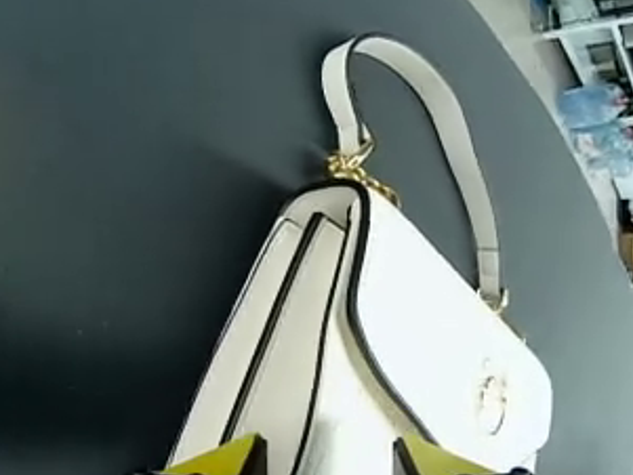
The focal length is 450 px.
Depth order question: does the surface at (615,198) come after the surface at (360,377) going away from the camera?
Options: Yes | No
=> Yes
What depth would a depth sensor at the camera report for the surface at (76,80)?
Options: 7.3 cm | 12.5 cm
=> 12.5 cm
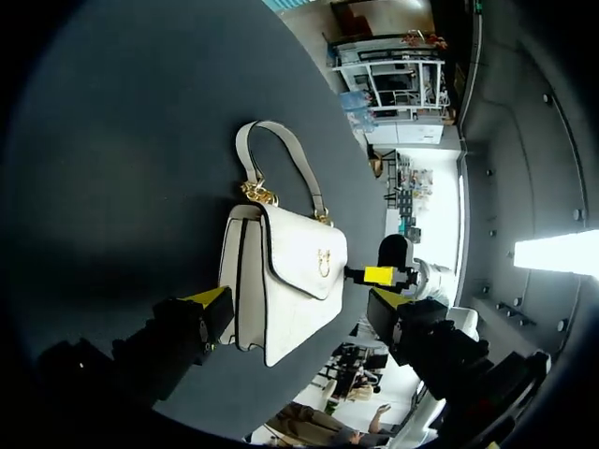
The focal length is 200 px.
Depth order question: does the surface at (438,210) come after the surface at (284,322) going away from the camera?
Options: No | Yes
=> Yes
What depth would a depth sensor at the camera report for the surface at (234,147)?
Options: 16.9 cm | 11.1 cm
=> 16.9 cm
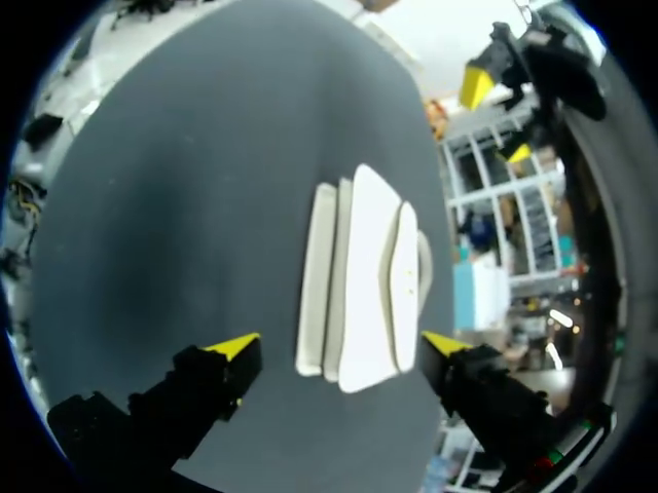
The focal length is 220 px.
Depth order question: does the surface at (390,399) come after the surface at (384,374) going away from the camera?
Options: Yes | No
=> Yes
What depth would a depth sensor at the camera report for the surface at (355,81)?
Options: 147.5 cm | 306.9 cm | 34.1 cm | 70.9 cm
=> 34.1 cm
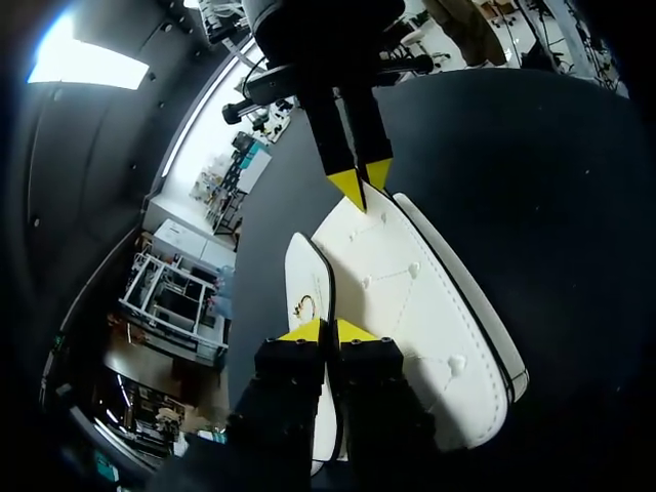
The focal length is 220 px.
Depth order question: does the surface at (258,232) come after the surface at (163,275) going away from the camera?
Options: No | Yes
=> No
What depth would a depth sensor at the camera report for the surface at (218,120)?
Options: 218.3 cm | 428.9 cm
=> 428.9 cm
